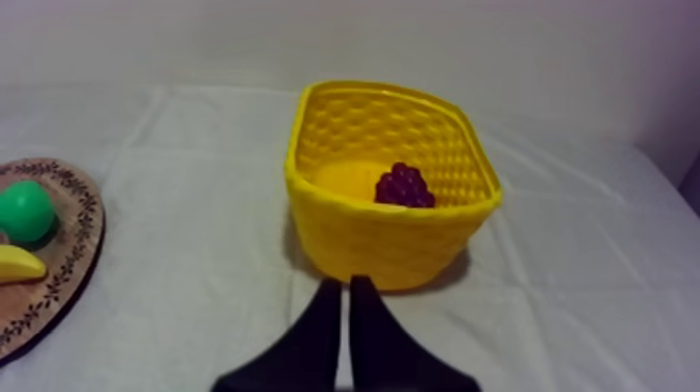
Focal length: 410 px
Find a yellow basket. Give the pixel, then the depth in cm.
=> x=389, y=238, 29.2 cm
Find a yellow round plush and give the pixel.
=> not found
